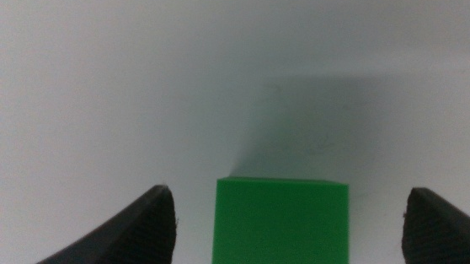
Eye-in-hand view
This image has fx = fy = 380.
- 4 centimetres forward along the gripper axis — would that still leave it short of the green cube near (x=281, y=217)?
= no
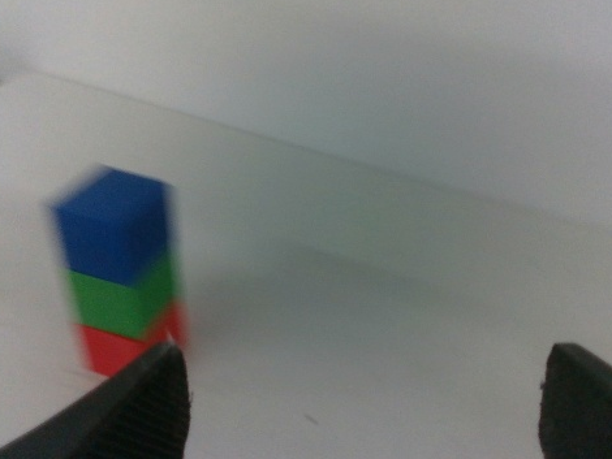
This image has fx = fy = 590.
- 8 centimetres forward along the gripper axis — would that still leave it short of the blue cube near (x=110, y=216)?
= yes
